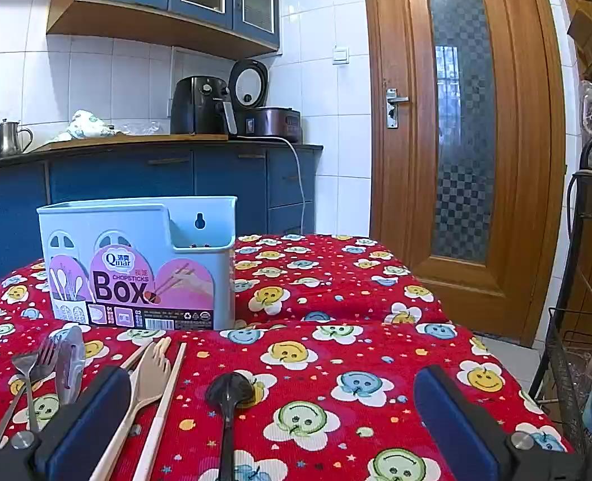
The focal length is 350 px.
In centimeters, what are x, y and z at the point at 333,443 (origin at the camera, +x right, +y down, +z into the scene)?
(2.1, 10.1, 15.1)

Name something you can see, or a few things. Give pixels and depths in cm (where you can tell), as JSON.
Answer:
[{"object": "wooden door", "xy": [461, 127], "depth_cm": 126.7}, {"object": "black spoon", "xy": [228, 435], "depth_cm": 15.1}, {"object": "beige fork", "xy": [135, 402]}]

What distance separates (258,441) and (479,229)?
1.42 m

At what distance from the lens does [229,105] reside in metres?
1.27

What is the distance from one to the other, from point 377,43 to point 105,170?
1.26 meters

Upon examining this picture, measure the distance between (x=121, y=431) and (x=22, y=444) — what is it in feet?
0.36

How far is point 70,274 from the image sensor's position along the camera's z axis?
262 millimetres

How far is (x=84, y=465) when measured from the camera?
2.39 inches

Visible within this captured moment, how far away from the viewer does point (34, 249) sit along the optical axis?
62.6 centimetres

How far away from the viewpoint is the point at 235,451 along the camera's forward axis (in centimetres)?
14.3

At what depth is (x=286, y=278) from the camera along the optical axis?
0.39 metres

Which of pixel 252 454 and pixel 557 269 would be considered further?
pixel 557 269

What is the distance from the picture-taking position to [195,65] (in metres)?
1.53

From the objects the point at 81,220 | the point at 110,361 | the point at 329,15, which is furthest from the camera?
the point at 329,15

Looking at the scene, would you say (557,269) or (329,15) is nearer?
(557,269)

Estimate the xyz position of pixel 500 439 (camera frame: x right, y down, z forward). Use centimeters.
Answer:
(5.2, 4.7, 6.3)

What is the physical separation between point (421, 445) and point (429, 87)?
146.0 centimetres

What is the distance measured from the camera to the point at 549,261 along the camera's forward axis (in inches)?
45.54
